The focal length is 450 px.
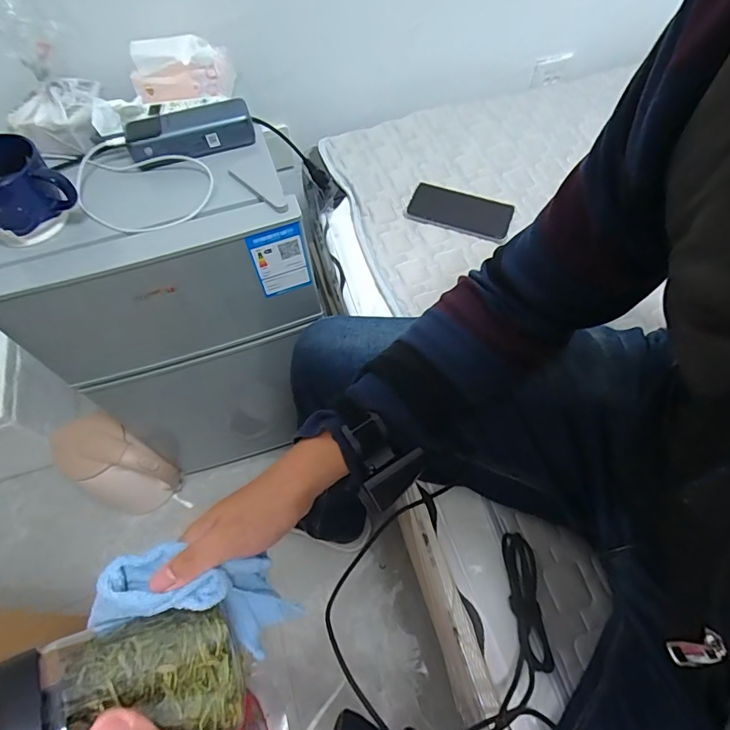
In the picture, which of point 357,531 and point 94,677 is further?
point 357,531

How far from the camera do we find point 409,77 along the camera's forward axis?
0.896 meters

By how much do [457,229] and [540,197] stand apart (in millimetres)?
156

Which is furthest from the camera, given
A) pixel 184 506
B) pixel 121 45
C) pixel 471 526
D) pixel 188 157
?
pixel 184 506

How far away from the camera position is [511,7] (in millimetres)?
867

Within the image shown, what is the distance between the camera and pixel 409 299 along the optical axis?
2.105 ft

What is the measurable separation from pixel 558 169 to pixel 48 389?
3.597ft

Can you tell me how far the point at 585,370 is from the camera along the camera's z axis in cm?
45.7

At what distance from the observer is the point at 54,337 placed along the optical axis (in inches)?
21.98

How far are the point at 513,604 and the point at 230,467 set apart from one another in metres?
0.735

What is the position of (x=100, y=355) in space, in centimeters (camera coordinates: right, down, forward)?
(-36.0, -1.2, 61.0)

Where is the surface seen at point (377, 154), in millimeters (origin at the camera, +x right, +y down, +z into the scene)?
(23, -374, 796)

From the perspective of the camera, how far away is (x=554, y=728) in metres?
0.394

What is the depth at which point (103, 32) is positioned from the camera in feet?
2.479

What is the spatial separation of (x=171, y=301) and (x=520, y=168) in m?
0.611

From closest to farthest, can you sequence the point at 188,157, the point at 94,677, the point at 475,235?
1. the point at 94,677
2. the point at 188,157
3. the point at 475,235

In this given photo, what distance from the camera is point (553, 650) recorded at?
0.447 m

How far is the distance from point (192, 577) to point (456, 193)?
658 mm

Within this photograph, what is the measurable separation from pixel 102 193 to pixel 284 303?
289mm

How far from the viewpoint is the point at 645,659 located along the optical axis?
38.6 centimetres

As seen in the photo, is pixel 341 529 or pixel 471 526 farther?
pixel 341 529

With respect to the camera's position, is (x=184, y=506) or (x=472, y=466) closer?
(x=472, y=466)

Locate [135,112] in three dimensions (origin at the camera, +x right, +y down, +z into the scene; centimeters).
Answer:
(-32.0, -35.2, 62.3)
